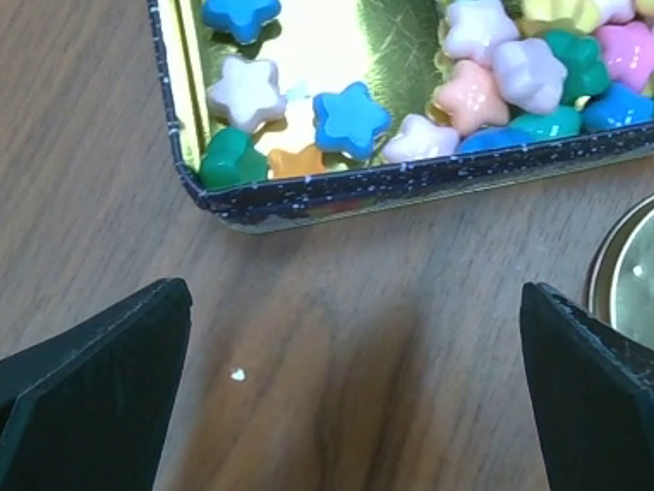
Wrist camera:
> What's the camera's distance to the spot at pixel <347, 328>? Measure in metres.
0.203 metres
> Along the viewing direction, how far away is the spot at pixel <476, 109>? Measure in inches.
7.6 inches
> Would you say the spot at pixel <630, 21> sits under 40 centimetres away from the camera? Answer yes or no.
Yes
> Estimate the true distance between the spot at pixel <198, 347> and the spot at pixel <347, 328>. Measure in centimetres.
4.4 centimetres
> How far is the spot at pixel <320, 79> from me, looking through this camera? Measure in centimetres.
20.2 centimetres
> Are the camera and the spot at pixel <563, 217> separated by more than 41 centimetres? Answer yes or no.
No
